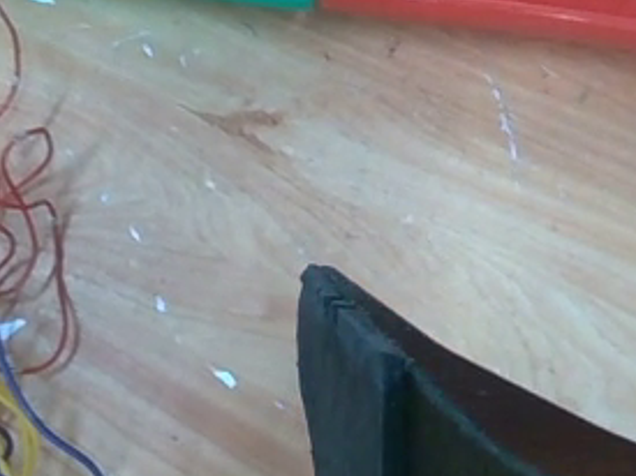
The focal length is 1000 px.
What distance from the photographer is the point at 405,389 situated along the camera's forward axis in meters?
0.10

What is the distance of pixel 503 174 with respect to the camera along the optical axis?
281 mm

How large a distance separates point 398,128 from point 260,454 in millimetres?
96

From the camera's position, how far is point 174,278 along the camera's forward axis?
27.5 centimetres

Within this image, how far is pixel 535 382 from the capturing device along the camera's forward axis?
273mm

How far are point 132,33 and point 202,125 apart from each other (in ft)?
0.12

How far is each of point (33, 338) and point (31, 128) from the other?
2.41 inches

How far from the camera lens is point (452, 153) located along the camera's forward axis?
0.28 meters

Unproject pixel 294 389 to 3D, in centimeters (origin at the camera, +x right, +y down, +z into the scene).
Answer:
(-0.7, 4.0, 27.1)

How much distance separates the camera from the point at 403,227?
27.8 cm

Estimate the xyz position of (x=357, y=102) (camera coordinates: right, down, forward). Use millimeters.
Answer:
(10, -38, 284)

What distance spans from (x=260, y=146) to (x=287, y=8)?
0.134 feet

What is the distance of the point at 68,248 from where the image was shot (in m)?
0.28

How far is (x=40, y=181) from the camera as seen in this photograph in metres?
0.28

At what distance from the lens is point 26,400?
10.58 inches

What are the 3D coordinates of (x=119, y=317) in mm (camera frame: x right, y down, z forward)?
(-55, 22, 273)

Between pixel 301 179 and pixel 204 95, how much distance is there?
3.7 cm

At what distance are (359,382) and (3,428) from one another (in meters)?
0.18
